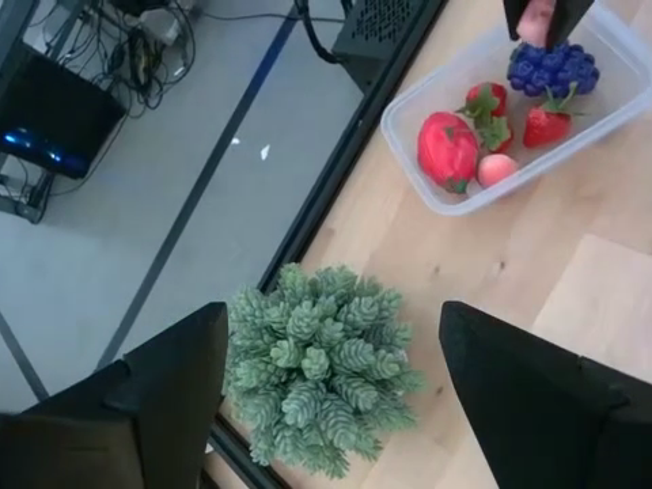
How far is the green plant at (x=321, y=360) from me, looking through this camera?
26.6 cm.
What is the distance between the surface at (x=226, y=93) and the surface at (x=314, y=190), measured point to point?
159.7 cm.
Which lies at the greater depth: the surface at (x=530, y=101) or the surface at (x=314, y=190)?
The surface at (x=314, y=190).
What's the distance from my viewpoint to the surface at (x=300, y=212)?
43.6 cm.
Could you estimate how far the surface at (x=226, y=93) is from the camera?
185.6 cm.
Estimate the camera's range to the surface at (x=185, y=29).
199.0 cm.
